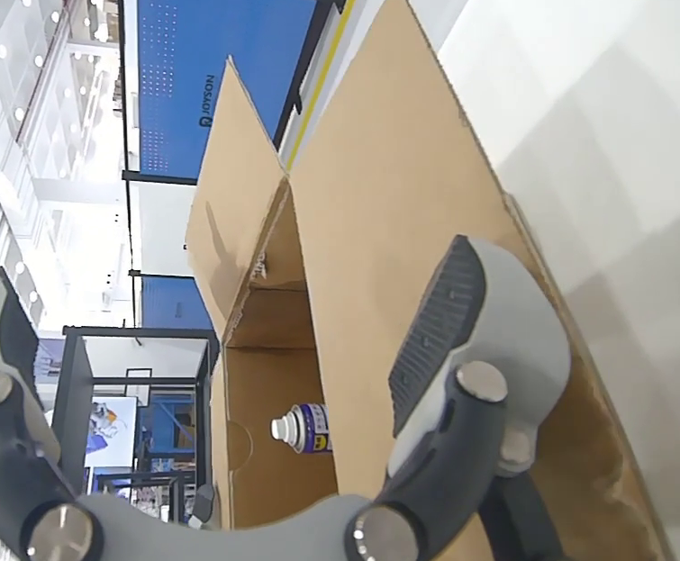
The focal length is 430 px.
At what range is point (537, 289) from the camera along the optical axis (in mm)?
94

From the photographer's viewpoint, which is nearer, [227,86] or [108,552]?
[108,552]

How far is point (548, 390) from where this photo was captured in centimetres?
8.8

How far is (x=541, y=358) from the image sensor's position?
0.09 meters

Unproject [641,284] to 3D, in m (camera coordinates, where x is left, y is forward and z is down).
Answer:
(-0.150, 0.250, 0.002)

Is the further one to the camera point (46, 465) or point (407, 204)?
point (407, 204)

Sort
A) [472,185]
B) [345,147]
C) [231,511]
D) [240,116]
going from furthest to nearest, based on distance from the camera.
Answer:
1. [231,511]
2. [240,116]
3. [345,147]
4. [472,185]

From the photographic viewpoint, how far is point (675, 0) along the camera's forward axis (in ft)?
0.71

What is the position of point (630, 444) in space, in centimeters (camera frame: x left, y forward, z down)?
(-14.5, 25.9, 8.3)

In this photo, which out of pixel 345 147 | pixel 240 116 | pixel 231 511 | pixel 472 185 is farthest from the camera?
pixel 231 511

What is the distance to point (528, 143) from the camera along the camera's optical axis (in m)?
0.31

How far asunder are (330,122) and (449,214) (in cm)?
9.8

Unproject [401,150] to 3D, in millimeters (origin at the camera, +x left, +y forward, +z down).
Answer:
(-22, 162, -45)

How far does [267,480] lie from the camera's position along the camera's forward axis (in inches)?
18.02

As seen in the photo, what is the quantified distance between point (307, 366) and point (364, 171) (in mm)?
381

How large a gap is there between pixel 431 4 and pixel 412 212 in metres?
1.61

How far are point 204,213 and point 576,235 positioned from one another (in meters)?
0.33

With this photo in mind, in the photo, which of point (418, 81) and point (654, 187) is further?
point (654, 187)

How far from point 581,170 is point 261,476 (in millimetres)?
388

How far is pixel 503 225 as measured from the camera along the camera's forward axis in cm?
12.1

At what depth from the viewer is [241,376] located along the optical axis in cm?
49.6

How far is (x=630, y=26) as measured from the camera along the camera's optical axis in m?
0.24

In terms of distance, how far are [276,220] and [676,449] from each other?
242 millimetres
